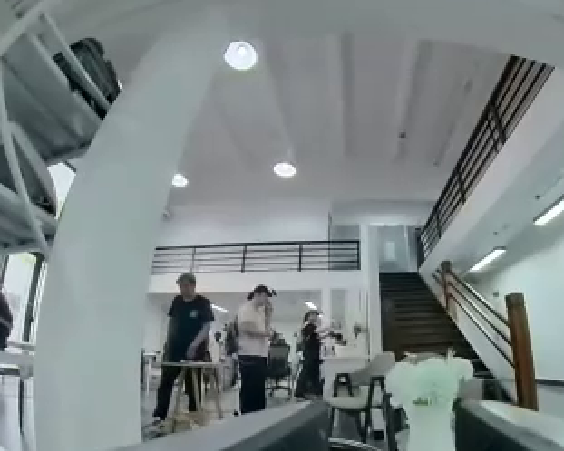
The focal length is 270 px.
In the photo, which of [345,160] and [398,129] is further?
[345,160]

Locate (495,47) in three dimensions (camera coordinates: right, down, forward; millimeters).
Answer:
(1083, -1095, 1134)

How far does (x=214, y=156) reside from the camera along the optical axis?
22.738ft

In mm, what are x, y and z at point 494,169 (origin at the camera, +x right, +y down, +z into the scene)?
(2346, -758, 2524)

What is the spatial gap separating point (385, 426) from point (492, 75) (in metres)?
5.981

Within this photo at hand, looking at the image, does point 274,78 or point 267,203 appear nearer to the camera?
point 274,78

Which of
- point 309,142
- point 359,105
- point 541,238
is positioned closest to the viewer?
point 541,238

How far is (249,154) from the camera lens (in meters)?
6.904

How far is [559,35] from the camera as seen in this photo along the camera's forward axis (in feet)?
2.947

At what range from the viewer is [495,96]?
257.7 centimetres

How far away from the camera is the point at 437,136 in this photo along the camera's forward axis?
225.39 inches

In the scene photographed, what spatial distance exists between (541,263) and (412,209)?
389.4 centimetres

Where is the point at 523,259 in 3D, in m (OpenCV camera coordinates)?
(3.773, 0.448, 3.210)

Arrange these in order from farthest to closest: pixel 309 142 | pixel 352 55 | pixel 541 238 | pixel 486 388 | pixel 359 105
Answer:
pixel 309 142
pixel 359 105
pixel 352 55
pixel 541 238
pixel 486 388

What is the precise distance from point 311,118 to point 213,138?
7.095 ft

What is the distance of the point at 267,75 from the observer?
4.986m

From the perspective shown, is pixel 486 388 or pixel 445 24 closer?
pixel 486 388

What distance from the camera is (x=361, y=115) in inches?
225.84

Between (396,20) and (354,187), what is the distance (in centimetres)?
571.1

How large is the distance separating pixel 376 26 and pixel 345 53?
3939 millimetres

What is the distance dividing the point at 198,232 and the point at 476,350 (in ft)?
23.100

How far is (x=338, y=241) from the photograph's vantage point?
672.0cm

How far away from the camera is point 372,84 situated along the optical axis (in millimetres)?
5036
